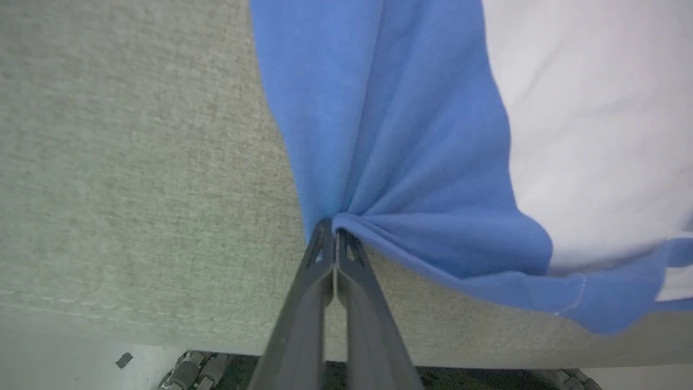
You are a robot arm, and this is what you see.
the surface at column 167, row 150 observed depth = 9.7 centimetres
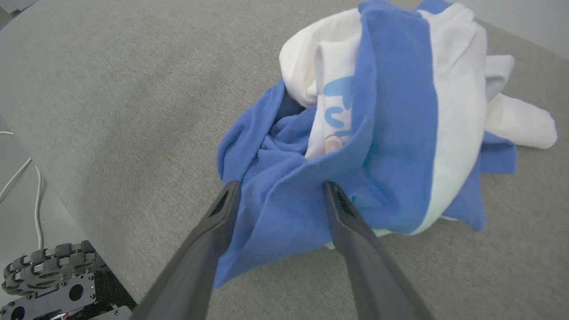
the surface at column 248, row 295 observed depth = 13.6 centimetres
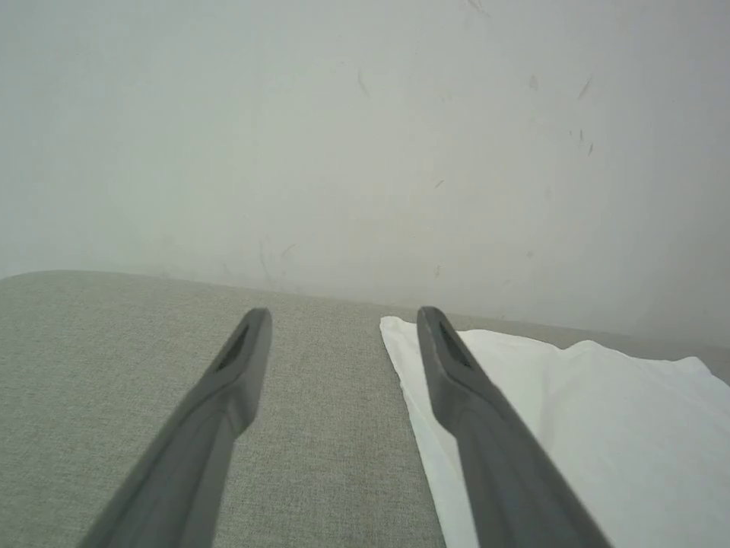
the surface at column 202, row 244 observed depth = 55.3 centimetres
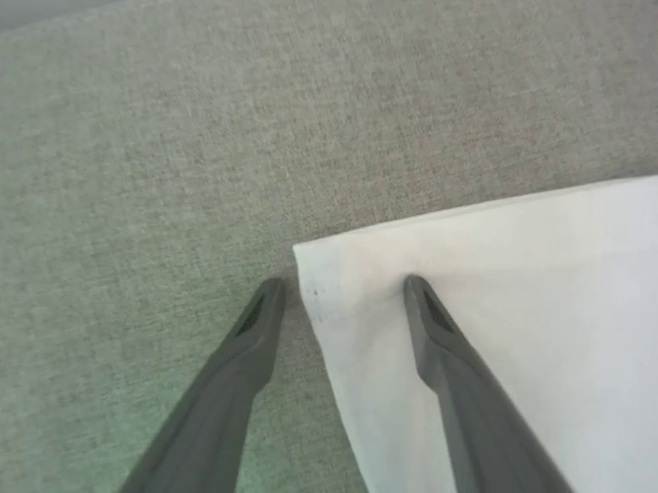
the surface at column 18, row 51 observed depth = 10.2 centimetres
